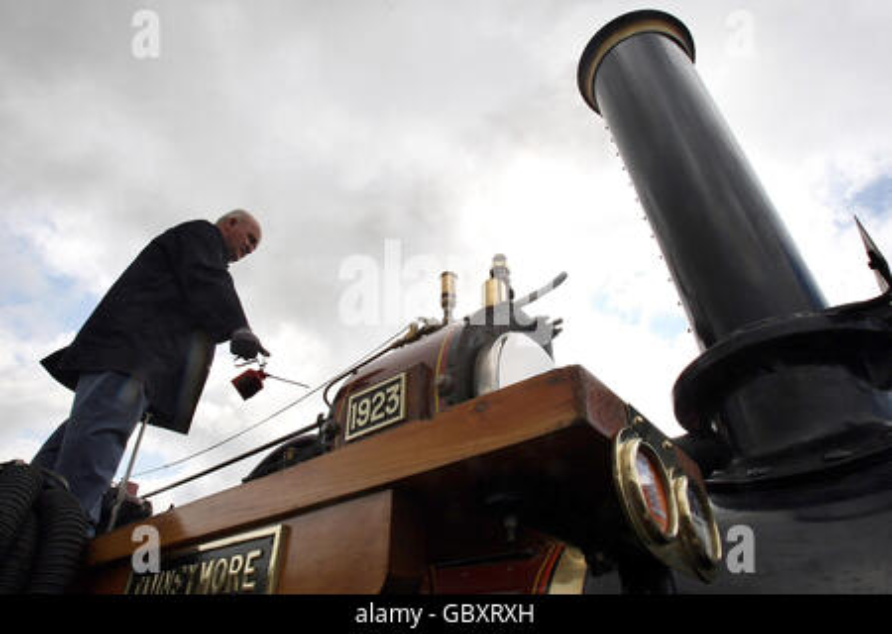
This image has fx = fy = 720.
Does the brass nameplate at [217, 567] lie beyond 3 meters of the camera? no
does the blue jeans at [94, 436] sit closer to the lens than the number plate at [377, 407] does no
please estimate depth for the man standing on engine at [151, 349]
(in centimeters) approx. 305.3 centimeters
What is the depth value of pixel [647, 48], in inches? approx. 114.6 inches
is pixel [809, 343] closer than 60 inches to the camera no
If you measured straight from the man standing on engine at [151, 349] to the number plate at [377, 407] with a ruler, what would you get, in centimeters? approx. 129.8 centimeters
